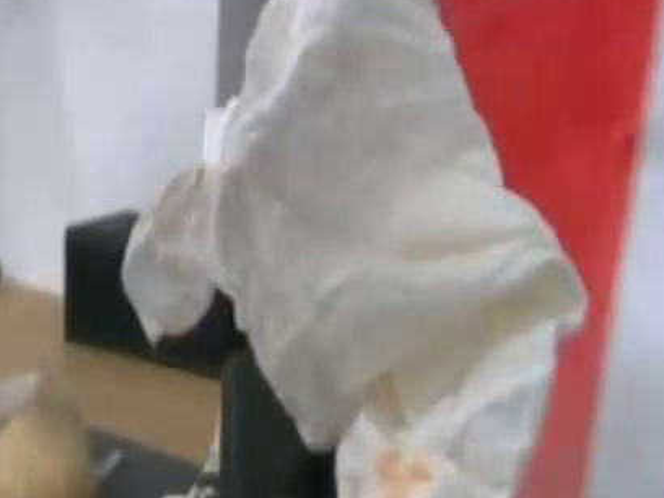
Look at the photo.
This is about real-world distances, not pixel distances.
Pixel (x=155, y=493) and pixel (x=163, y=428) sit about 10.9 cm from each other.
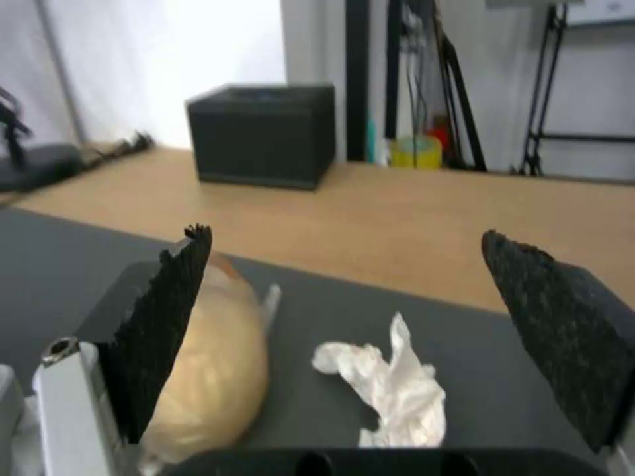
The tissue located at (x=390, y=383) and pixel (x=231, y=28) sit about 55.0 cm from each other.
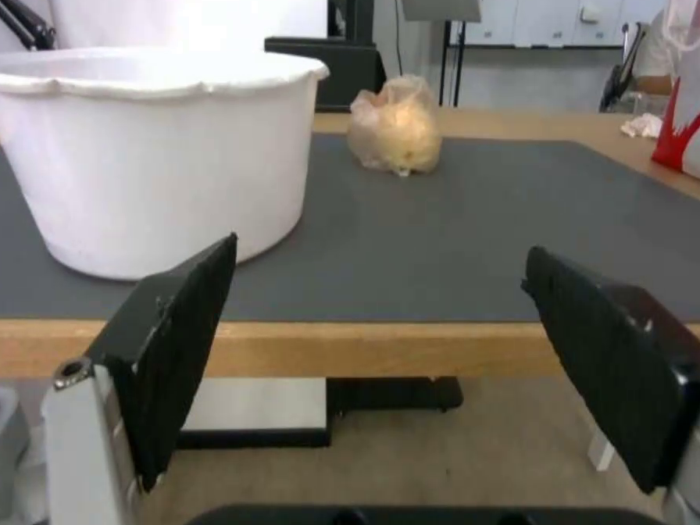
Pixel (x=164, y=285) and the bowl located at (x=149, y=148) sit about 12.0 cm from each other.
